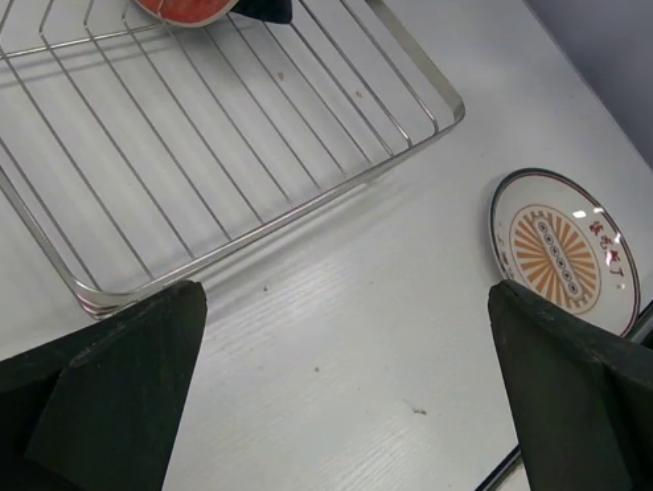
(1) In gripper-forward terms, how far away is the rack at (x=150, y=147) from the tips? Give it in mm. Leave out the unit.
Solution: 209
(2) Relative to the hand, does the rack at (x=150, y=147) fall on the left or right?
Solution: left
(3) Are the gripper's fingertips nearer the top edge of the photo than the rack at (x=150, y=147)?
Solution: no
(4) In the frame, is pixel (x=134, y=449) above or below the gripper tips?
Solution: below
